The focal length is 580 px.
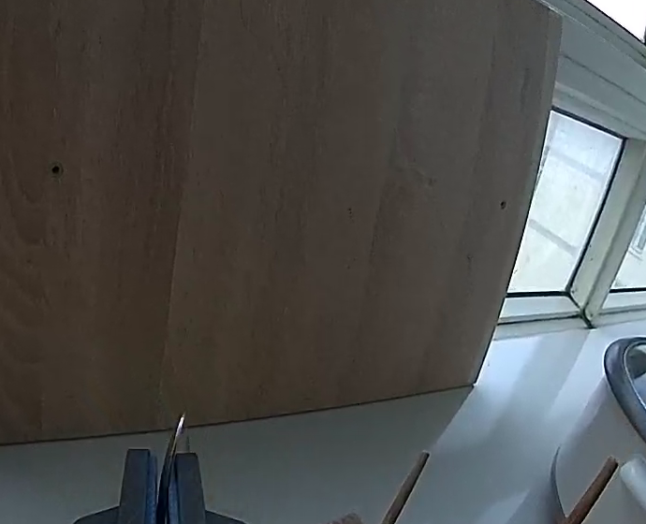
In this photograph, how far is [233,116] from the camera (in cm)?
37.3

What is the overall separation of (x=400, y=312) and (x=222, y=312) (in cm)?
18.0

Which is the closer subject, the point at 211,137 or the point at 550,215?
the point at 211,137

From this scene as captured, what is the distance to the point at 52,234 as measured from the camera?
1.089ft

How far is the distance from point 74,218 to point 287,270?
0.168m

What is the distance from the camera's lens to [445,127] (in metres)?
0.480

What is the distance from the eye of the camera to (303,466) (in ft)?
1.464

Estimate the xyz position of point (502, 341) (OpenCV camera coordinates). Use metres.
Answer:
(0.253, 0.101, 0.773)

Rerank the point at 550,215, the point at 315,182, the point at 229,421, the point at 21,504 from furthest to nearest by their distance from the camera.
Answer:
1. the point at 550,215
2. the point at 229,421
3. the point at 315,182
4. the point at 21,504

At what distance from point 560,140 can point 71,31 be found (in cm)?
68.9

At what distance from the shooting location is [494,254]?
1.891 feet

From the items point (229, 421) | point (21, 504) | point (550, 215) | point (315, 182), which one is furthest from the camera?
point (550, 215)

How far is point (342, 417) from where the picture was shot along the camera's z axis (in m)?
0.521

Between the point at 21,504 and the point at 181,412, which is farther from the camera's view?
the point at 181,412

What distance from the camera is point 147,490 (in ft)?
0.311

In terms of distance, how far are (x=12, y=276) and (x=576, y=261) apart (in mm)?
887

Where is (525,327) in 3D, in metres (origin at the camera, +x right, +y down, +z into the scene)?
(0.313, 0.089, 0.838)

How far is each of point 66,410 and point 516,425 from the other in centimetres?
46.2

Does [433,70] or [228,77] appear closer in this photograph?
[228,77]

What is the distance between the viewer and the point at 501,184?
1.792 feet

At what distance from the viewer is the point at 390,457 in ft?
1.604

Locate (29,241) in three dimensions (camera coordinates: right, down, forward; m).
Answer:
(-0.180, -0.015, 0.325)

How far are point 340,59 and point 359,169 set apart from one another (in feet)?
0.283
